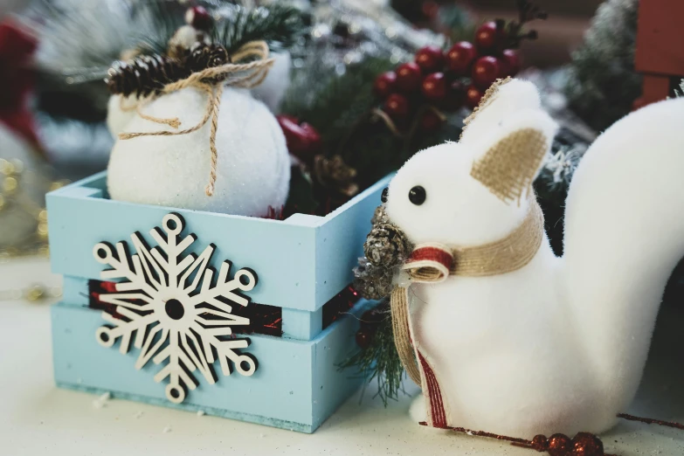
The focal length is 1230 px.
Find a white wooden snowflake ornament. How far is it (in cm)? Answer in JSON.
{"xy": [175, 307], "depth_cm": 53.8}
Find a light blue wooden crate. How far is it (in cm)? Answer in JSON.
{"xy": [283, 283], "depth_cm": 51.4}
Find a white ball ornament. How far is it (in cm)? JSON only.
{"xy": [191, 157], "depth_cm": 52.5}
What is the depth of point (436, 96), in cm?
59.7
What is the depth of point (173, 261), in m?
0.530
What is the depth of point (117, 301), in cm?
54.7
